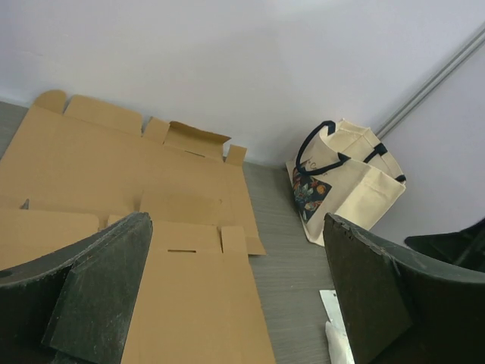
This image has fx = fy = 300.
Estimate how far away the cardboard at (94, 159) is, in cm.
66.8
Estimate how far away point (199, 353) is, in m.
0.488
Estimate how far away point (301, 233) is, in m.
0.840
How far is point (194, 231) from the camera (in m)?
0.647
